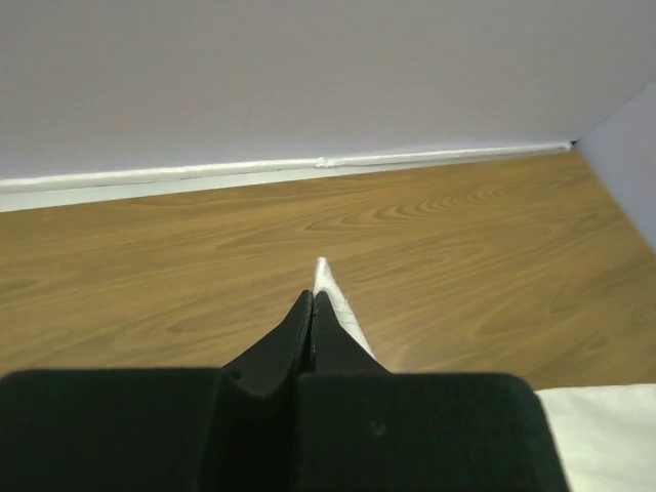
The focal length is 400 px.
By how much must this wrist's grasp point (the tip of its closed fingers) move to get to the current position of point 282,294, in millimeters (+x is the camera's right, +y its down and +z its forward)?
(-41, 24, 243)

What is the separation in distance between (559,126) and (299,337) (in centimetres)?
74.1

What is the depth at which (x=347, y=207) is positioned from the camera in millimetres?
477

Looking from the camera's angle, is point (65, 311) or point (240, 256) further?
point (240, 256)

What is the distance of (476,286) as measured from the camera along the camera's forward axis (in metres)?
0.484

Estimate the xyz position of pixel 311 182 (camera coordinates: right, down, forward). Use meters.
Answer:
(-0.023, -0.080, 0.475)

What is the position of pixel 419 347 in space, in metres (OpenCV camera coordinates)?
(0.092, 0.100, 0.414)

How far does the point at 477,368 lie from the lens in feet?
1.400

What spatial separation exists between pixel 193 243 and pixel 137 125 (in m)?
0.118

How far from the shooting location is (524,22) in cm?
42.2

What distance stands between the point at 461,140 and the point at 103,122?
47.4cm

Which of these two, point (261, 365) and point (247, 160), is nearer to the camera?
point (261, 365)

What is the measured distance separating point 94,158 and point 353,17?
0.269 meters

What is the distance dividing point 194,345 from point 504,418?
1.125ft

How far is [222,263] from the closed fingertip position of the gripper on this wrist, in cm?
25.7

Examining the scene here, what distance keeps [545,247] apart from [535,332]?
14.7 cm

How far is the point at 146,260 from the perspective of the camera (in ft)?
1.190

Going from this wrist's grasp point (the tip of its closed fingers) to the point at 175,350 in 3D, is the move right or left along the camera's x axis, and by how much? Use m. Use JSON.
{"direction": "left", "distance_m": 0.123}

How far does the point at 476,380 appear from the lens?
3.3cm

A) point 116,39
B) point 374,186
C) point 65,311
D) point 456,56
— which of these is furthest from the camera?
point 374,186

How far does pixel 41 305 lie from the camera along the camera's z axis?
1.037ft

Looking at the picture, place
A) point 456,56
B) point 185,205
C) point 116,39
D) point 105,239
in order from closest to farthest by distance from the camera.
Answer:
point 116,39 < point 105,239 < point 185,205 < point 456,56

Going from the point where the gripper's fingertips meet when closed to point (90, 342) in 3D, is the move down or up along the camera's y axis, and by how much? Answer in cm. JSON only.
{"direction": "down", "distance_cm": 5.4}

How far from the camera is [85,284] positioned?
1.099 ft

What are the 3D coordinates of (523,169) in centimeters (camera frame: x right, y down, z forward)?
(31.1, -13.1, 64.5)

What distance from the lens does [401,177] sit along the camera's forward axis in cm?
53.5
